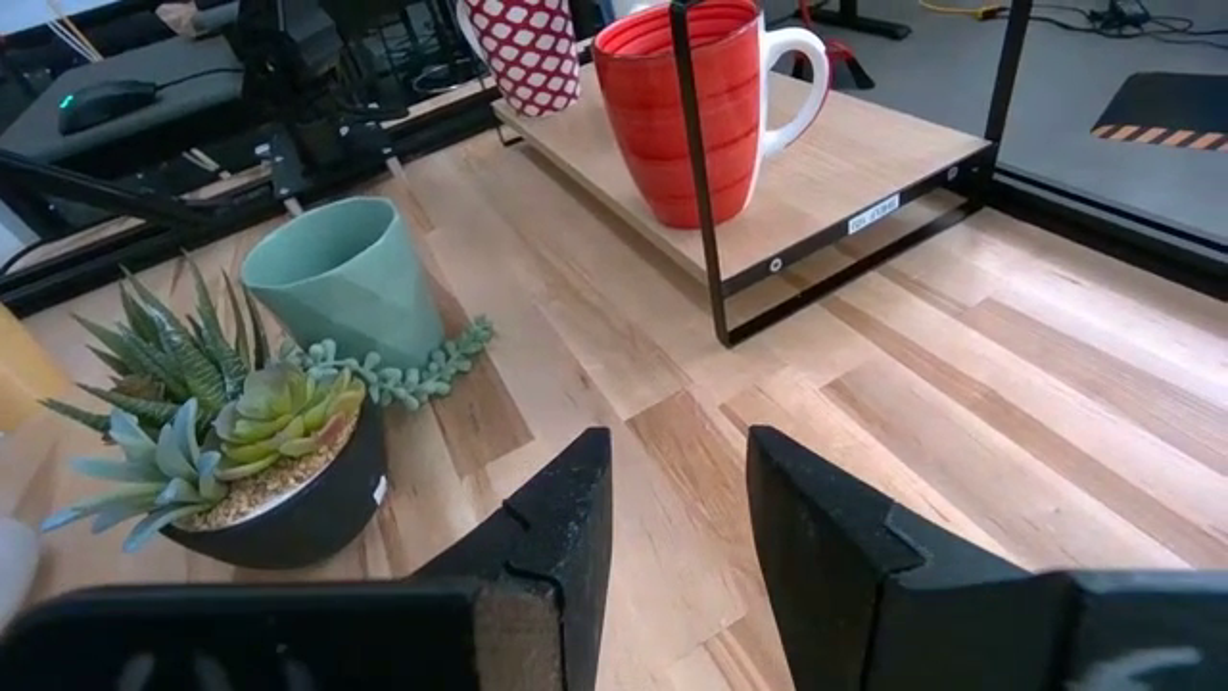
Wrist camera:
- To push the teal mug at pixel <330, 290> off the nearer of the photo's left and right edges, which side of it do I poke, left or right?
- right
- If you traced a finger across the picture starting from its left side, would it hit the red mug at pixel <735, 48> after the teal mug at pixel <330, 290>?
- yes
